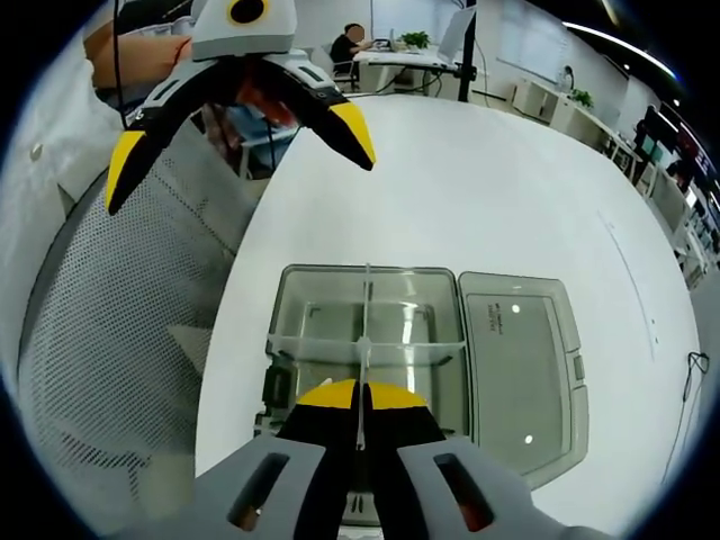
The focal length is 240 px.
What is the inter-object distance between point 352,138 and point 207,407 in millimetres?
222

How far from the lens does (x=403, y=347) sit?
0.403 ft

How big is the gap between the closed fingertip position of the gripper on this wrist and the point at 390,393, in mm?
33

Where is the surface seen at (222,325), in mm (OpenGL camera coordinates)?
(-122, -44, -181)

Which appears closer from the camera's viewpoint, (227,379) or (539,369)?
(539,369)

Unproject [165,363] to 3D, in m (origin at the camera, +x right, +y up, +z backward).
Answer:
(-0.179, -0.081, -0.153)

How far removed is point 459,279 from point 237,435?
200mm

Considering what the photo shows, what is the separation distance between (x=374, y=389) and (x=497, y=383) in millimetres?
90

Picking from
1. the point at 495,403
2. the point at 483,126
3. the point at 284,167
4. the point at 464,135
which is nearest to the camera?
the point at 495,403

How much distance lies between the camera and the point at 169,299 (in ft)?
0.580

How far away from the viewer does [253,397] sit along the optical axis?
0.489 ft

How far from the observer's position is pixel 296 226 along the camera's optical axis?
0.787 feet

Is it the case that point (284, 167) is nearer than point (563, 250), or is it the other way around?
point (563, 250)

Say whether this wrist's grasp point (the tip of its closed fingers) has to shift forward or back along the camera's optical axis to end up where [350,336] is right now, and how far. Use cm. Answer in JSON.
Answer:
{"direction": "forward", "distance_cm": 4.7}

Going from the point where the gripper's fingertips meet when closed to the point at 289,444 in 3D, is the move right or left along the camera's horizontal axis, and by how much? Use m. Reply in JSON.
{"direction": "left", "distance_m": 0.025}

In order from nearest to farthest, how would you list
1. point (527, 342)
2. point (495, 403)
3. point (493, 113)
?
1. point (495, 403)
2. point (527, 342)
3. point (493, 113)

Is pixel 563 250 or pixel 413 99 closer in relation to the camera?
pixel 563 250

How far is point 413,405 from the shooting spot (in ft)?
0.271

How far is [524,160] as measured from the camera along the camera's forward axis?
0.328 meters

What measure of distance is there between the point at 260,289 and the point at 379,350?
125 millimetres

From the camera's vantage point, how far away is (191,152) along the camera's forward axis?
0.602 feet

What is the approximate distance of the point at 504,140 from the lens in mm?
372

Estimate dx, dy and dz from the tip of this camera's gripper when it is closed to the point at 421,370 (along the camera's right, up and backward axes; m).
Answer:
(0.039, -0.007, -0.032)

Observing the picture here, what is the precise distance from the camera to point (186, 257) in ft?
0.650

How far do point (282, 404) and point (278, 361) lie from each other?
0.029m

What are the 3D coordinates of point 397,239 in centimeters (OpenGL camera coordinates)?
(3.5, 3.5, -22.5)

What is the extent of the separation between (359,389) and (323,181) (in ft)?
0.823
